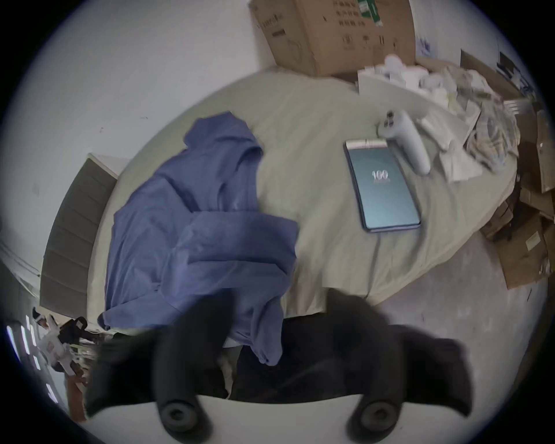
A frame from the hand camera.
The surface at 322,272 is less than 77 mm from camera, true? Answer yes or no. no
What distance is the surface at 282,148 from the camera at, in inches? 11.0 in
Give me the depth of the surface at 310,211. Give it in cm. 20.9 cm
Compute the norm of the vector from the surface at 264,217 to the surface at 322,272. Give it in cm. 9.4 cm
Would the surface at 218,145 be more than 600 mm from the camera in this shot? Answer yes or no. no
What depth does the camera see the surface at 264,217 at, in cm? 19.9 cm
